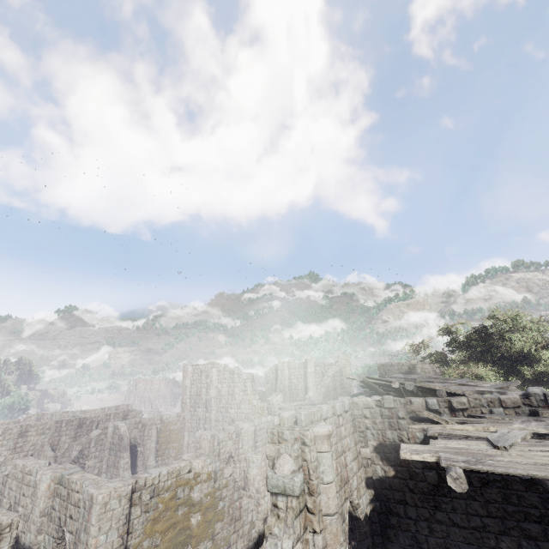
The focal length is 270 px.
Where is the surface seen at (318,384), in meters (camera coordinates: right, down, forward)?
(5.99, 14.95, 37.22)

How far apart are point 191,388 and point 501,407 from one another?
3532 centimetres

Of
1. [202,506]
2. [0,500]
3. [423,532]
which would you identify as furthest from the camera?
[0,500]

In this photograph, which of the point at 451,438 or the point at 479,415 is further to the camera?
the point at 479,415

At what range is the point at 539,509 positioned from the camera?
877cm

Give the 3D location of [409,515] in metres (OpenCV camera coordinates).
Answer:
(5.06, 9.01, 10.28)

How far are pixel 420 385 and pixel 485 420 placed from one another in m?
3.19

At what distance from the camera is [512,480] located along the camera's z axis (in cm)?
924

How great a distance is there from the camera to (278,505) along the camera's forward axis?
6.51 metres

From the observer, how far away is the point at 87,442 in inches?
1054

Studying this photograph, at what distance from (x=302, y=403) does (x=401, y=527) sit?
1832cm

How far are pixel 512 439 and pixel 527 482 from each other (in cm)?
95

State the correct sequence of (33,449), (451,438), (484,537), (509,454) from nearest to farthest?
(509,454), (451,438), (484,537), (33,449)

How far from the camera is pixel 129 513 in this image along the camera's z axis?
1154 cm

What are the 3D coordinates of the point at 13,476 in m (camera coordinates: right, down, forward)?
(-15.25, 11.80, 16.03)

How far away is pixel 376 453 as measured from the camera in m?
11.3

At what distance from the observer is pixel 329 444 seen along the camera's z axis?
7.40 meters

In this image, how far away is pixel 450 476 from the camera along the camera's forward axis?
17.7 feet

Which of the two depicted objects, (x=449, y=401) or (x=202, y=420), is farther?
(x=202, y=420)

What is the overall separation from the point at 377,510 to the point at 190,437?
31.2m

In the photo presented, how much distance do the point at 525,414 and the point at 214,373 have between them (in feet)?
104

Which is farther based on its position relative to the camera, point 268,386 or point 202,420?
point 268,386

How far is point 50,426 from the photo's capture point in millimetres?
27609
